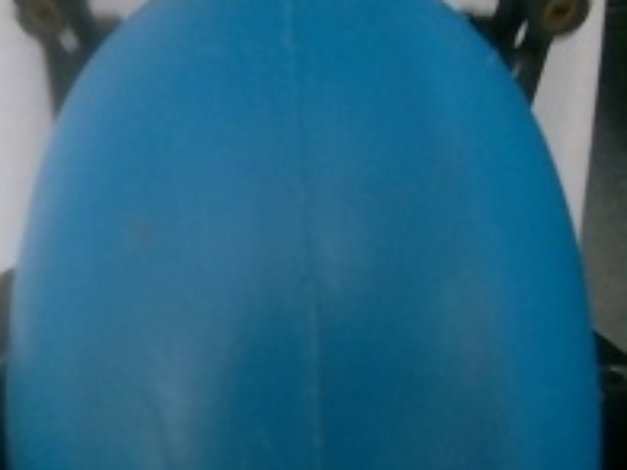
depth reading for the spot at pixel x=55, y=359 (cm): 6
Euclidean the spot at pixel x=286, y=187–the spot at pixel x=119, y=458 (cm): 3
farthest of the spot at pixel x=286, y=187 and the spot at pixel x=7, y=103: spot at pixel x=7, y=103
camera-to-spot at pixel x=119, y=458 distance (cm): 6
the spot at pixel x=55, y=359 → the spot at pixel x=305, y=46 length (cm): 4
